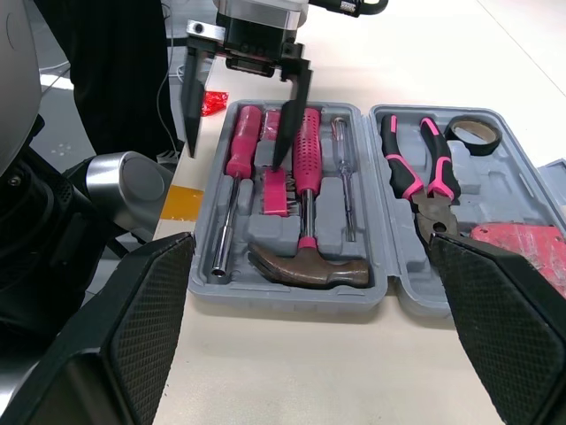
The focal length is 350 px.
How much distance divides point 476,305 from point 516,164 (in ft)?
0.83

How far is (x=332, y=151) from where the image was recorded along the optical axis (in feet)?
0.94

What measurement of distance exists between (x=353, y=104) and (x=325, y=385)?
266 mm

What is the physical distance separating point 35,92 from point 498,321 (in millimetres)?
297

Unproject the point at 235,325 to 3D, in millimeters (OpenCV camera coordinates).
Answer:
(-28, 64, 197)

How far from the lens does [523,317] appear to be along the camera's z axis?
63 millimetres

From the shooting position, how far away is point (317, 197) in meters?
0.25

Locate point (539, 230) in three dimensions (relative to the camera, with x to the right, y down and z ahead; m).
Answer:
(0.168, 0.011, 0.222)

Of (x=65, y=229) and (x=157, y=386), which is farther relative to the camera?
(x=65, y=229)

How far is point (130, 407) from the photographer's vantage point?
6.0 centimetres

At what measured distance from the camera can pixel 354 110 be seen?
1.010 ft

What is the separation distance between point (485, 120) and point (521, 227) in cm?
12.8

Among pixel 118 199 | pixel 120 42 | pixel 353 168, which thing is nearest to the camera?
pixel 353 168

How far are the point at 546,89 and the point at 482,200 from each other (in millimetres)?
228

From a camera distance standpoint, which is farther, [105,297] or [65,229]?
[65,229]

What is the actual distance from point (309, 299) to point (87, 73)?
3.149ft

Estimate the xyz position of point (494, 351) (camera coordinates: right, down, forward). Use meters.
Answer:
(0.045, 0.029, 0.072)

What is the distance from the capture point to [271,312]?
0.662 ft

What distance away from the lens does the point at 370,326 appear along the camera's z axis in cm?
19.6

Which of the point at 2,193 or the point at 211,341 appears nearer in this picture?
the point at 211,341

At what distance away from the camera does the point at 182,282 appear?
0.297ft

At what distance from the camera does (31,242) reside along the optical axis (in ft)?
0.86

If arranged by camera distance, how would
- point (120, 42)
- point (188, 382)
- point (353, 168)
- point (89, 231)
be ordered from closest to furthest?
point (188, 382) → point (353, 168) → point (89, 231) → point (120, 42)
